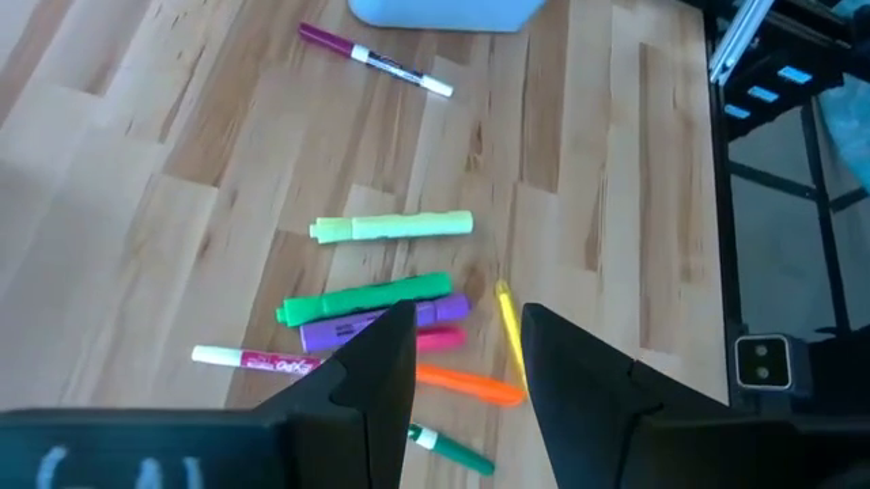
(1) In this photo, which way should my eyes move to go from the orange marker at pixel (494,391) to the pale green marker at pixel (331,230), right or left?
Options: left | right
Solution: left
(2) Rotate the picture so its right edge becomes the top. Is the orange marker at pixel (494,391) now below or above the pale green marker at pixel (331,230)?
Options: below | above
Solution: above
